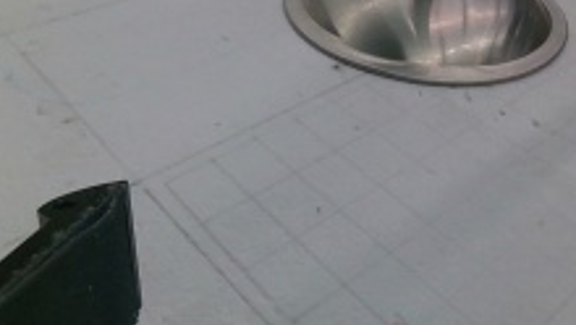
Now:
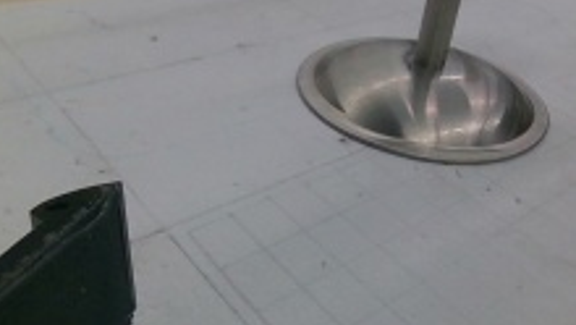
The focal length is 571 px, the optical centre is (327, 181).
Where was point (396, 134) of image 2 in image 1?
[397, 57]
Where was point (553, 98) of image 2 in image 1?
[572, 4]
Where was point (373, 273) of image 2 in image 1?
[374, 218]
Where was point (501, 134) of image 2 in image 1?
[514, 49]
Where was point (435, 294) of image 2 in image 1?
[446, 237]
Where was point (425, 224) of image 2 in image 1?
[432, 157]
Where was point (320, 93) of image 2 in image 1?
[310, 15]
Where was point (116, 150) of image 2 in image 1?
[83, 95]
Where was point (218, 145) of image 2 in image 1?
[197, 82]
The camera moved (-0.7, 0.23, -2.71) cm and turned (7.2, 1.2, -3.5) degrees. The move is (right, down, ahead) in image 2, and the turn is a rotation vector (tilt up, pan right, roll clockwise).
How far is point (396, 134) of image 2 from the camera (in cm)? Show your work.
Match in image 1: (397, 57)
Lens distortion: small
Without the rotation = (397, 57) rotated by (-7.2, -1.2, 3.5) degrees = (389, 135)
Shift in x = 389 - 396 = -7 px, too small to triangulate
Depth ≈ 29.9 cm
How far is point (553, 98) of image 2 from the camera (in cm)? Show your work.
Match in image 1: (572, 4)
Lens distortion: small
Without the rotation = (572, 4) rotated by (-7.2, -1.2, 3.5) degrees = (559, 95)
Shift in x = 559 - 553 = 6 px, too small to triangulate
Depth ≈ 36.7 cm
